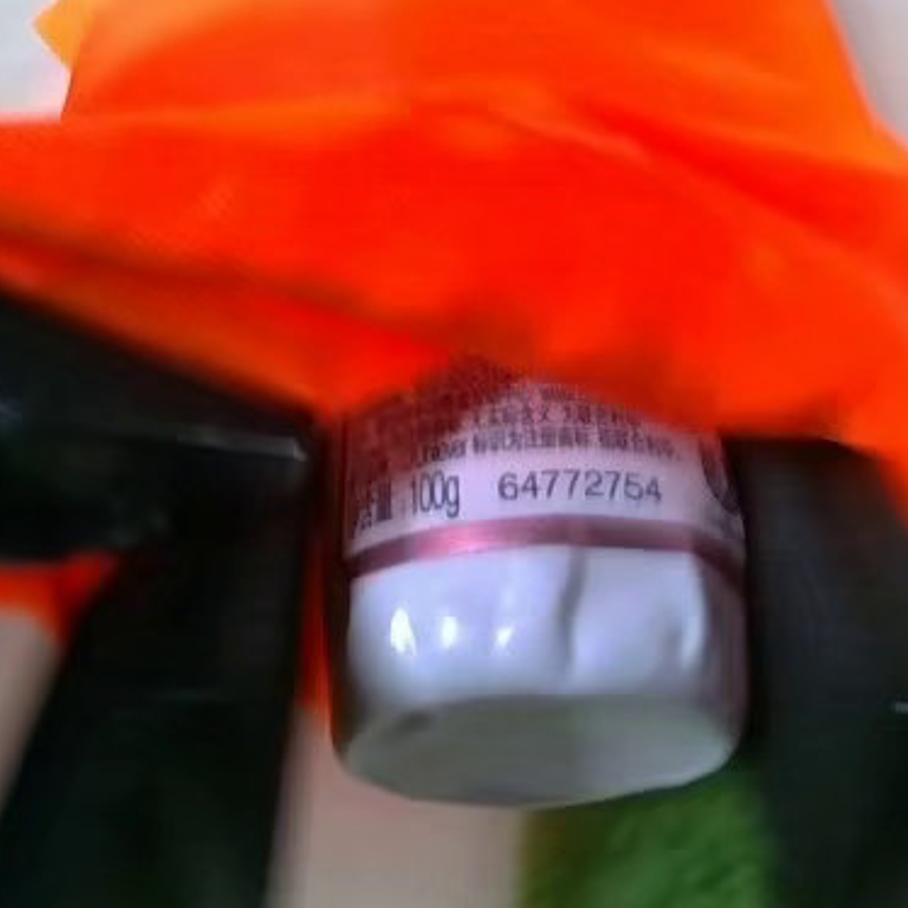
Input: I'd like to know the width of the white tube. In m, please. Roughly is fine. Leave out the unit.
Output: 0.03
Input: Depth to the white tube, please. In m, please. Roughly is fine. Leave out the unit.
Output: 0.07
